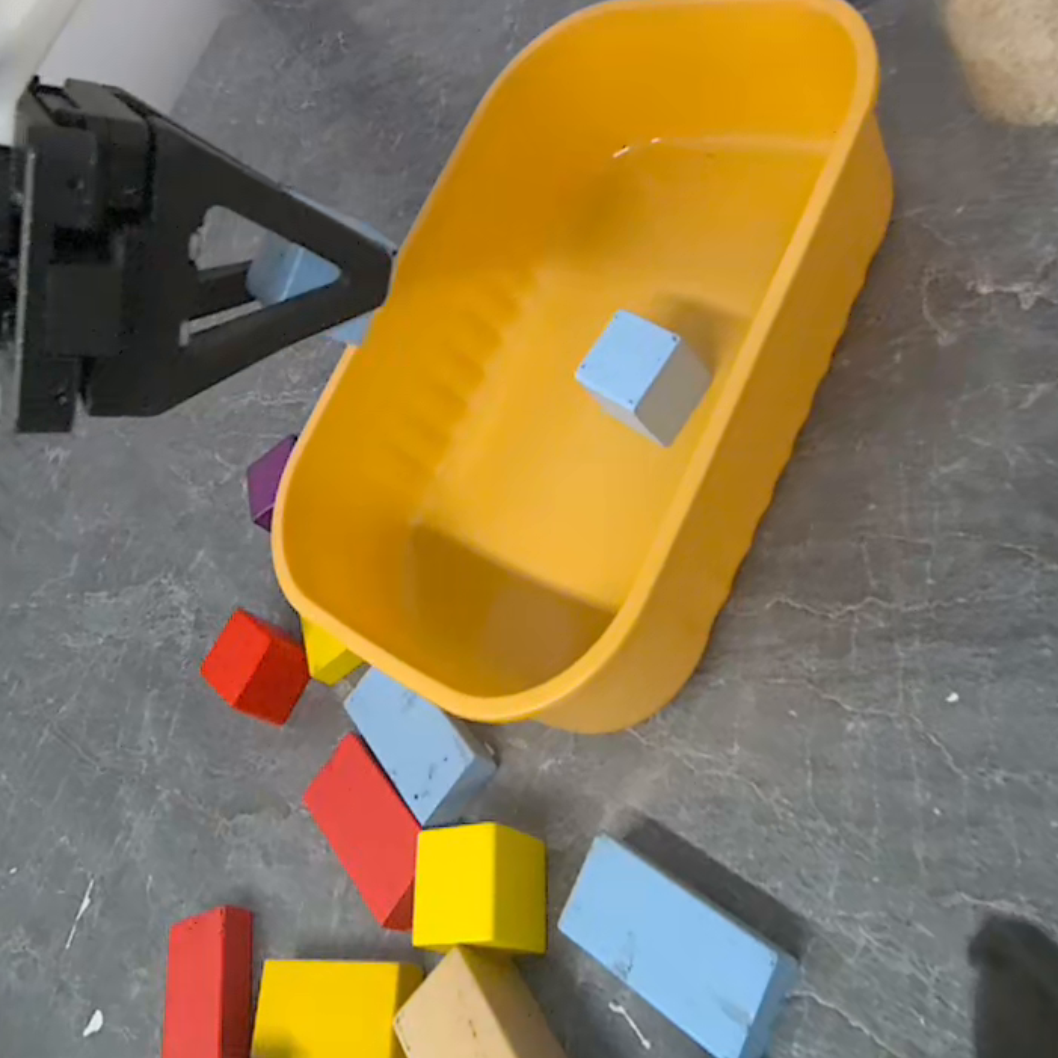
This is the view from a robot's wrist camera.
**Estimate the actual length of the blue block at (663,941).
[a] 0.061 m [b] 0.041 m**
[a]

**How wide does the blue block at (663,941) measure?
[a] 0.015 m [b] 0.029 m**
[b]

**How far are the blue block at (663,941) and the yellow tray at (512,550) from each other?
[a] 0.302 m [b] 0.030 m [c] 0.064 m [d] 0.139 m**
[d]

